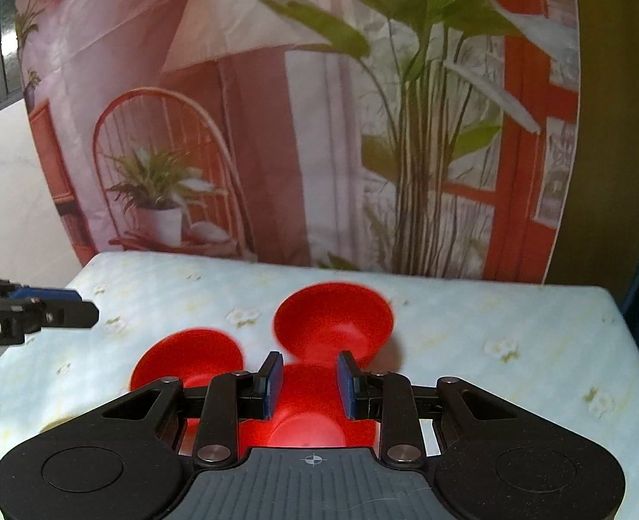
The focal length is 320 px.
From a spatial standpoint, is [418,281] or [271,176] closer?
[418,281]

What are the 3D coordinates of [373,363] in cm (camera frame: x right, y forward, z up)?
(5.5, 31.5, -10.5)

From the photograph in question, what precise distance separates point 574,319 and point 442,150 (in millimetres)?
284

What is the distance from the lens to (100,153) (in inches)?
22.74

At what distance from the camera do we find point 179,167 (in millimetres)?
537

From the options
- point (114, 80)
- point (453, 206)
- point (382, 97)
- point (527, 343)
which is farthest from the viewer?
point (114, 80)

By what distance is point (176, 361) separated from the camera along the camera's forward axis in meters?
0.302

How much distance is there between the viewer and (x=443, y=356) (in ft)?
1.021

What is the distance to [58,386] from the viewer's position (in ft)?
0.974

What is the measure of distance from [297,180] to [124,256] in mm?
403

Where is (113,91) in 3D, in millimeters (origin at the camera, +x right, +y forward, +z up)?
(-400, 477, 341)

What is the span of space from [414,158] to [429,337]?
0.230m

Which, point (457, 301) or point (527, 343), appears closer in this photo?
point (527, 343)

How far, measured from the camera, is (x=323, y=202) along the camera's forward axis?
0.492 m

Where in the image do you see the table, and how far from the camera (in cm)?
[260,293], 43.8 cm

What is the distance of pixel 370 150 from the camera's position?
1.389 ft

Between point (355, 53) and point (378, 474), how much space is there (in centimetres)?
43.1

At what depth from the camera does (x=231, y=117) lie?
452mm
